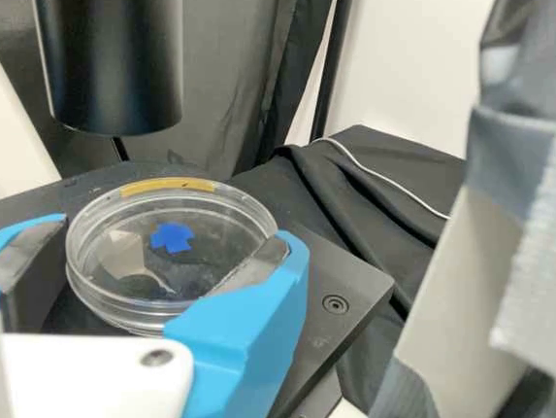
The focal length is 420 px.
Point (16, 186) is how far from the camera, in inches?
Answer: Around 9.8 inches
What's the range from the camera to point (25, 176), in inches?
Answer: Around 9.9 inches
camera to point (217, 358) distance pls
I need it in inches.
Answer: Around 3.0 inches
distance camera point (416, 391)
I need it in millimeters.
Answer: Around 85 millimeters
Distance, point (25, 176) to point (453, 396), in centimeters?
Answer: Around 25.5 centimeters
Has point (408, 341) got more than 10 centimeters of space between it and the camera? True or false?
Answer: False
